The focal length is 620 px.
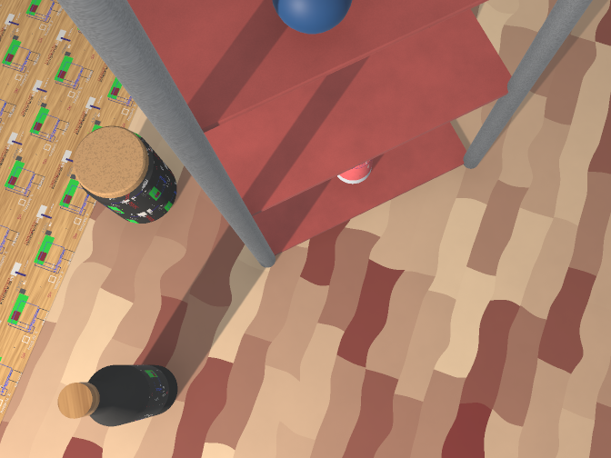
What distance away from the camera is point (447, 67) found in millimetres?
598

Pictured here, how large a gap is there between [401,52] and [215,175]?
0.277 meters

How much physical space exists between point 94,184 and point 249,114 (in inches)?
8.17

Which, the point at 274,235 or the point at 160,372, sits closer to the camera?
the point at 160,372

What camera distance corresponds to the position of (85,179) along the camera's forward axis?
68.7 centimetres

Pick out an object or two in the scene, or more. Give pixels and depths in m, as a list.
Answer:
- jar (125, 174): 0.686 m
- bottle (120, 394): 0.596 m

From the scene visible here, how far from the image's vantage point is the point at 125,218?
784 millimetres

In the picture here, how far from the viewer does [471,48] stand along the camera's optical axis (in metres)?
0.601

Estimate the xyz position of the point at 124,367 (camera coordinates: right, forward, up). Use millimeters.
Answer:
(-183, 631, -140)

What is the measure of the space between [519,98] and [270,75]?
0.315 meters

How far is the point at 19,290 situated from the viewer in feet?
4.935

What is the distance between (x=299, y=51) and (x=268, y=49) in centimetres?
1.9

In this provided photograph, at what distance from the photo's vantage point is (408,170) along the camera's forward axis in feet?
2.622

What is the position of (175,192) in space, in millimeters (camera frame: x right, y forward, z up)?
(-167, 805, 48)

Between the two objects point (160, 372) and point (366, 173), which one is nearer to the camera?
point (160, 372)

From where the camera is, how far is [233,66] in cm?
37.5

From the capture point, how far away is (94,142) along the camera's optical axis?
0.696 meters
